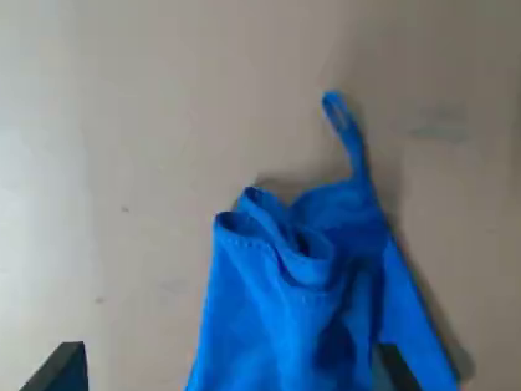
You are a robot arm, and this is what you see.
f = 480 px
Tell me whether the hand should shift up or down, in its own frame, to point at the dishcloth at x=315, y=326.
Down
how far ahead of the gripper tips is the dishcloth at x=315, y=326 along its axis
0.093 meters
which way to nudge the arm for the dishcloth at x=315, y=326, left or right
Right
